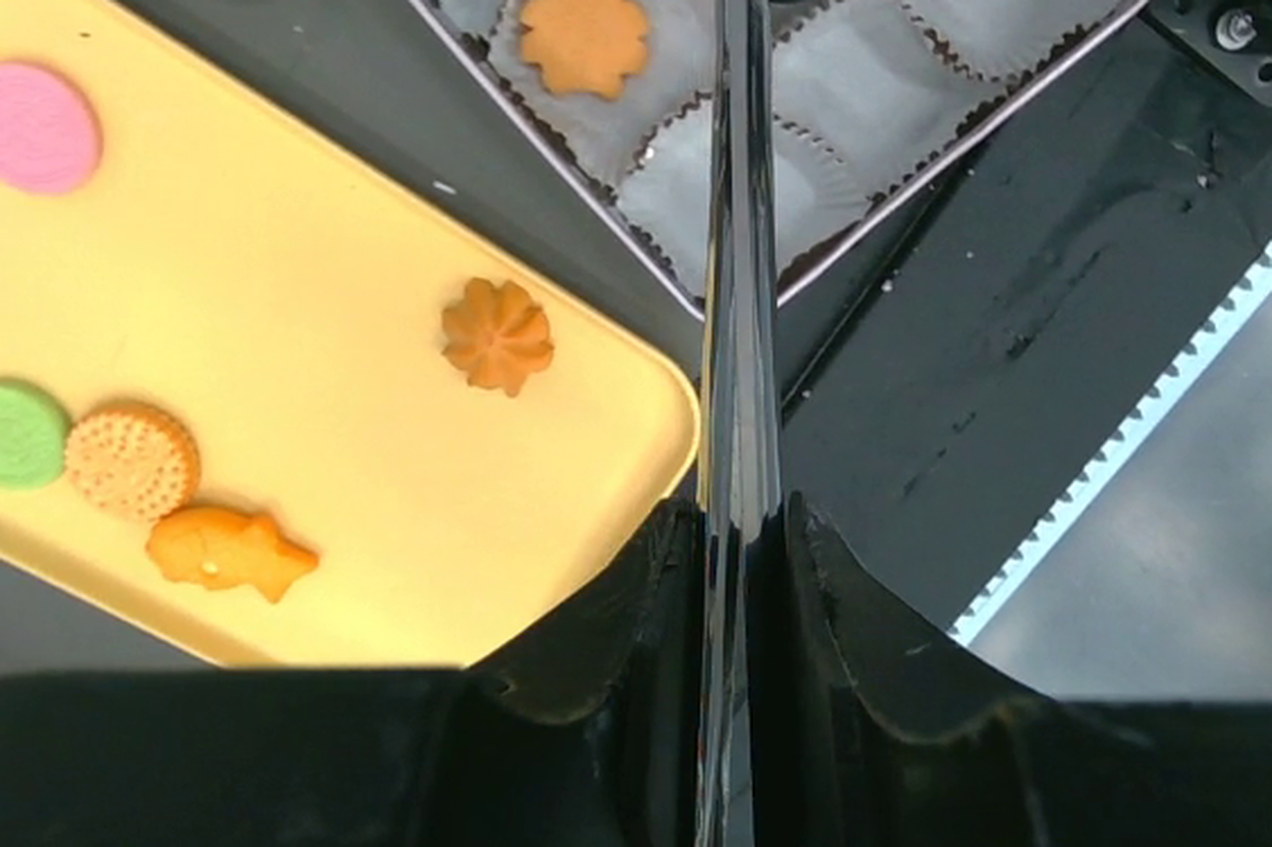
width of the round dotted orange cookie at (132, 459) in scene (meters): 0.050
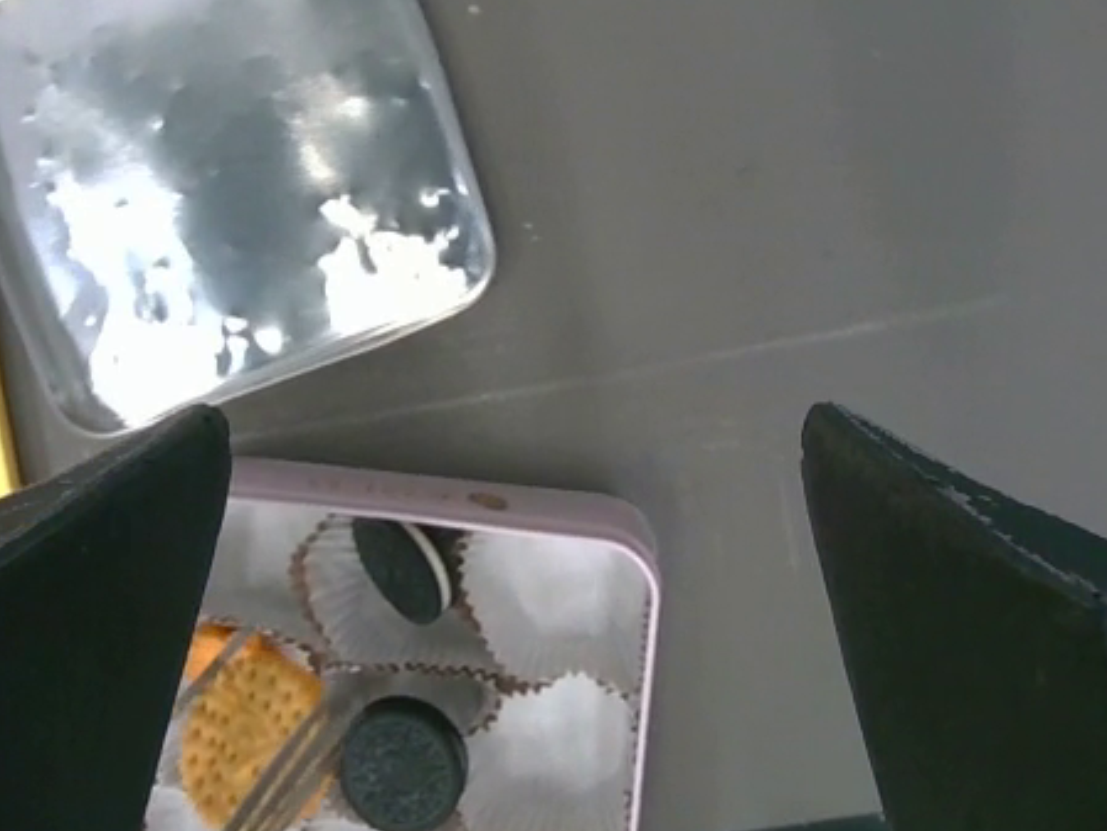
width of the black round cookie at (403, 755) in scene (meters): 0.043
